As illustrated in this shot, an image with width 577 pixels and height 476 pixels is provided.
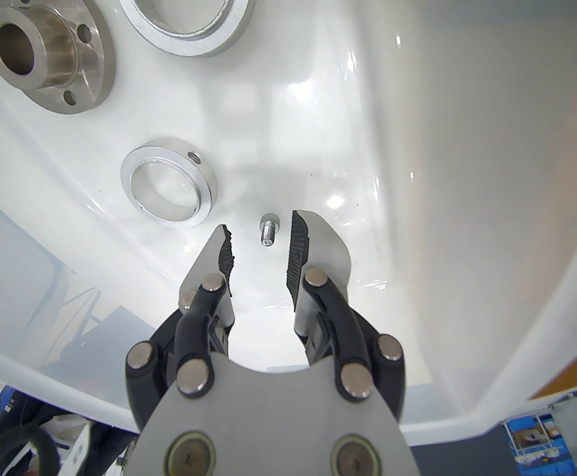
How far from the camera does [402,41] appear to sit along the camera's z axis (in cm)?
7.6

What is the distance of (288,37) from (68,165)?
14.1cm

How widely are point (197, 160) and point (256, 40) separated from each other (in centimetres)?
6.0

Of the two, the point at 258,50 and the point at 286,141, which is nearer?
the point at 258,50

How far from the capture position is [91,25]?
7.8 centimetres

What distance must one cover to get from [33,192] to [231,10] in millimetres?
173

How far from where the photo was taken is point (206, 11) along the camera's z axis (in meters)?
0.077

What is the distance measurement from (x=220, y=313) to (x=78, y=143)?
0.123 metres

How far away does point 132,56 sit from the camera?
8.9 cm

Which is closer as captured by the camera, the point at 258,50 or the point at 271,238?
the point at 258,50

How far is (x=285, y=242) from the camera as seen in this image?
151mm

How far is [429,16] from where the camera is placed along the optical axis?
6.4 centimetres

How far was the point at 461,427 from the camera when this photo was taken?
97 millimetres

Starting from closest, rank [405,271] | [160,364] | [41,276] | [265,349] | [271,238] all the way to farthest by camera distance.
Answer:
[160,364] < [271,238] < [405,271] < [41,276] < [265,349]

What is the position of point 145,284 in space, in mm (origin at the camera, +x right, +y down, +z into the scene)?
(-119, 51, 196)

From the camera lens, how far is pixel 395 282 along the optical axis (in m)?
0.168

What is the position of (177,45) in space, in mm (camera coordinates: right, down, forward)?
(-36, -68, 77)

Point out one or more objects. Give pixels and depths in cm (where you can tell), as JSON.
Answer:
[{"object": "glossy white tray", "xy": [405, 203], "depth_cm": 12.3}, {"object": "collar ring", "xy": [170, 182]}]
